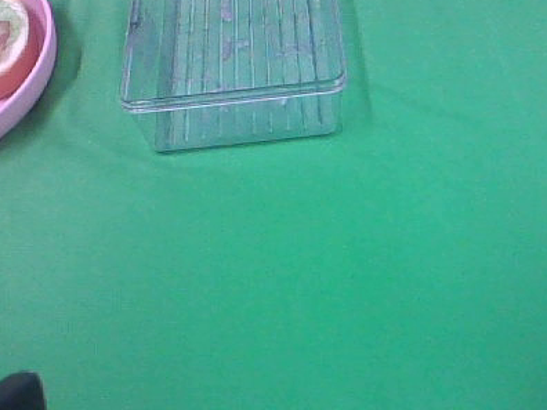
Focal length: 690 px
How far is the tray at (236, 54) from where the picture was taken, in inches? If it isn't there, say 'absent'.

~19.0 inches

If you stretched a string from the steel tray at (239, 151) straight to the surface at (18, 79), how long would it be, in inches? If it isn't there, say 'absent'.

absent

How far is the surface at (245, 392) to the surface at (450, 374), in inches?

~4.0 inches

